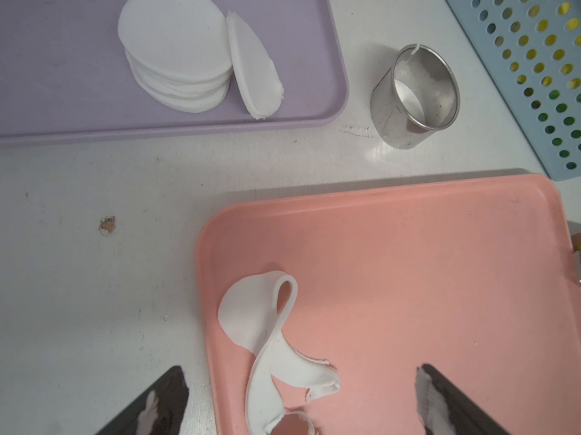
- the surface at (269,305) camera depth (centimetres): 17.8
- the surface at (365,62) observed depth (centimetres): 25.3
- more distant: the surface at (342,406) or the surface at (495,92): surface at (495,92)
